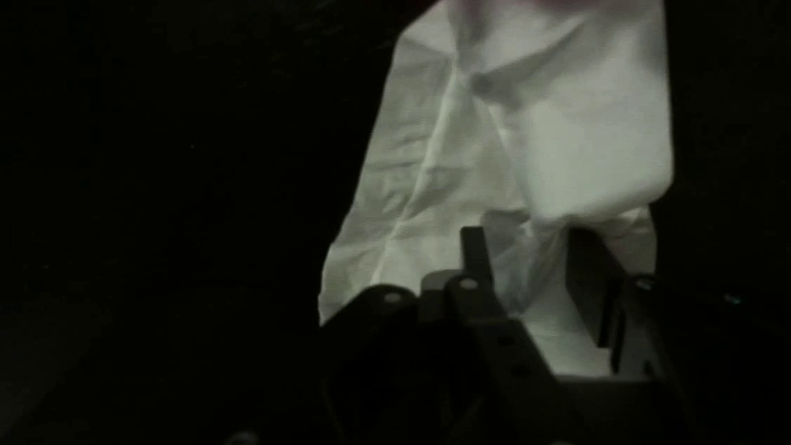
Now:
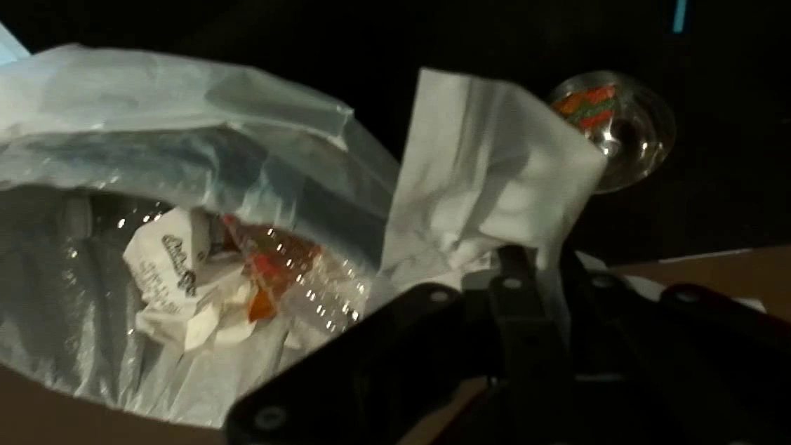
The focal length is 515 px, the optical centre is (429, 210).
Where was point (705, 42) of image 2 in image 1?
out of view
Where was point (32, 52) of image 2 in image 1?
out of view
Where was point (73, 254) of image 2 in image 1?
out of view
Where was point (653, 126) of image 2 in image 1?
out of view
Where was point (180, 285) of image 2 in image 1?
out of view
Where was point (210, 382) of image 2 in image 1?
out of view
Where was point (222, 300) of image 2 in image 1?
out of view
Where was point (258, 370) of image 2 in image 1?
out of view
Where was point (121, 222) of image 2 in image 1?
out of view
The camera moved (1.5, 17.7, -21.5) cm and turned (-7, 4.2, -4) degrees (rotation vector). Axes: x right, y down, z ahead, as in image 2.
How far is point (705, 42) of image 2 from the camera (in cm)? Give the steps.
Same point in image 1: out of view, so can't triangulate
Depth ≈ 42.6 cm
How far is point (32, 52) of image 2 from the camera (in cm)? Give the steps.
Same point in image 1: out of view, so can't triangulate
Depth ≈ 47.3 cm
